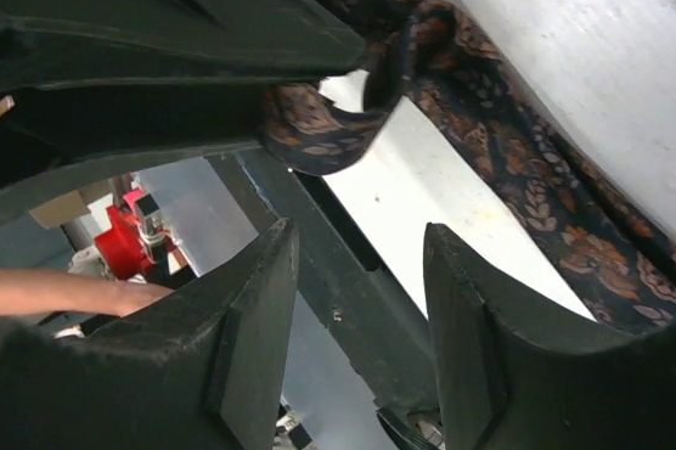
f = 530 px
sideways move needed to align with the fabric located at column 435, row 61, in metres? Approximately 0.025 metres to the right.
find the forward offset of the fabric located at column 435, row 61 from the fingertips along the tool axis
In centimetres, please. Roughly 5.6 centimetres ahead of the tips.
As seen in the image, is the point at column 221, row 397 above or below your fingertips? The point at column 221, row 397 appears below the fingertips in the image.
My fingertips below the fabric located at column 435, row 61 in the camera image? Yes.
